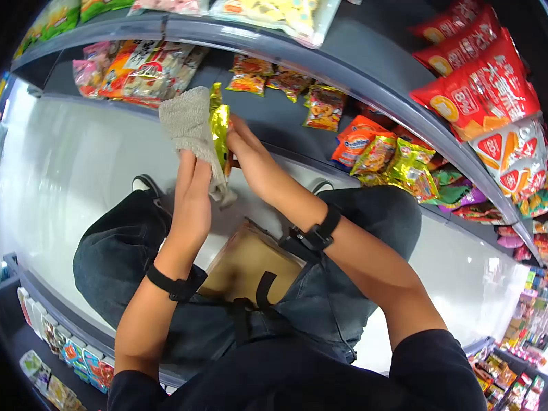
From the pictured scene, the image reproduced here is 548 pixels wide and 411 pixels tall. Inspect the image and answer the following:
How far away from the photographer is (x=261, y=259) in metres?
0.508

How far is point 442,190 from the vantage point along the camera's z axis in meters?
0.594

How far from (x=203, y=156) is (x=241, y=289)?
39.5cm

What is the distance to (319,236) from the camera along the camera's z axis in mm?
274

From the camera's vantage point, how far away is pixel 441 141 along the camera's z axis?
0.299 m

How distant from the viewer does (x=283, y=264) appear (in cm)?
52.3

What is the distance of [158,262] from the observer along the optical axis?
23.8cm

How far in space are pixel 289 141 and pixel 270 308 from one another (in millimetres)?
508

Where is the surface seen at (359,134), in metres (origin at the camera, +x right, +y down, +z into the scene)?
(0.230, -0.196, 0.520)

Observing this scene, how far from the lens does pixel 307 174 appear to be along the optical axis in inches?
32.78

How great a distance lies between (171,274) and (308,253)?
202 mm

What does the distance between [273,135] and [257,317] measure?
542 mm

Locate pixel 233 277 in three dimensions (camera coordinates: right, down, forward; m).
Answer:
(-0.106, 0.181, 0.502)

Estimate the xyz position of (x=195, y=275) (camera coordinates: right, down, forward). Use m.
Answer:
(-0.128, 0.110, 0.308)

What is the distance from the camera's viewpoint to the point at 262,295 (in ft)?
1.646

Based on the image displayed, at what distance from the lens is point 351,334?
374 millimetres
